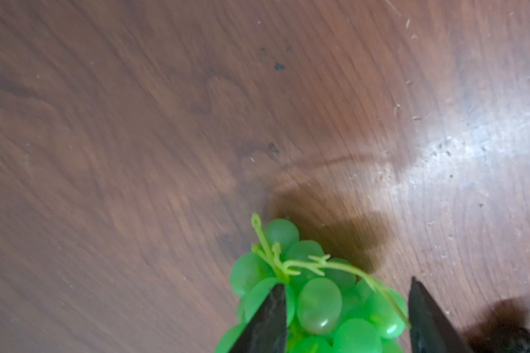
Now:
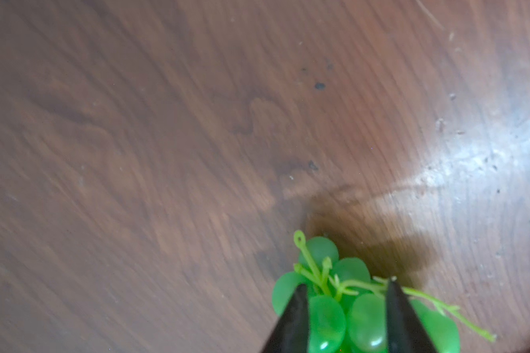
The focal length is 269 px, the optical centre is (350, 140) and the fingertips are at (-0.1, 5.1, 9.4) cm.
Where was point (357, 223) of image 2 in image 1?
[318, 205]
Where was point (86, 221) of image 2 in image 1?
[33, 201]
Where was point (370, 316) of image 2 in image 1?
[321, 298]
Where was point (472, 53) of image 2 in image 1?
[427, 41]
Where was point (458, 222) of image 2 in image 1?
[414, 205]
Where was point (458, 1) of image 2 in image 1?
out of view
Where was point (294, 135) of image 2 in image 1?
[254, 116]
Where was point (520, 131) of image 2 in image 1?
[471, 119]
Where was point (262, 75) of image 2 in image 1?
[220, 53]
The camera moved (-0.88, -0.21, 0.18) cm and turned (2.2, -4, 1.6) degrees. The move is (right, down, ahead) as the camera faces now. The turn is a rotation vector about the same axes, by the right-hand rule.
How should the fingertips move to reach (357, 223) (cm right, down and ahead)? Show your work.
In image 1: (318, 205)
Lens distortion: small
Without the rotation = (318, 205) rotated by (-2.2, 4, -1.6) degrees = (339, 216)
Disparity in x = 339 - 357 = -18 px
Pixels from centre = 339 - 350 = -11 px
Depth = (focal length * move right - pixels from centre * move ahead) / disparity = (269 * (-0.88) - (-11) * 0.18) / (-18) = (-236.72 - (-1.98)) / (-18) = -234.74 / (-18) = 13.0 cm
Right of the camera ~ 0.4 cm
Down from the camera ~ 3.8 cm
From the fingertips = (right, down, depth) - fingertips = (0.4, 3.8, 13.0) - (-0.1, 5.1, 9.4) = (0.5, -1.3, 3.6) cm
Between the fingers? no
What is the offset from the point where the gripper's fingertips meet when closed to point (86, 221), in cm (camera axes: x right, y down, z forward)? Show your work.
In image 1: (33, 201)
Lens distortion: small
Without the rotation = (33, 201) rotated by (-2.2, 4, -1.6) degrees = (74, 215)
Disparity in x = 74 - 86 = -12 px
Pixels from centre = 74 - 350 = -276 px
Depth = (focal length * move right - pixels from centre * move ahead) / disparity = (269 * (-0.88) - (-276) * 0.18) / (-12) = (-236.72 - (-49.68)) / (-12) = -187.04 / (-12) = 15.6 cm
Right of the camera ~ -15.3 cm
Down from the camera ~ 4.4 cm
From the fingertips = (right, down, depth) - fingertips = (-15.3, 4.4, 15.6) - (-0.1, 5.1, 9.4) = (-15.2, -0.7, 6.2) cm
Between the fingers? no
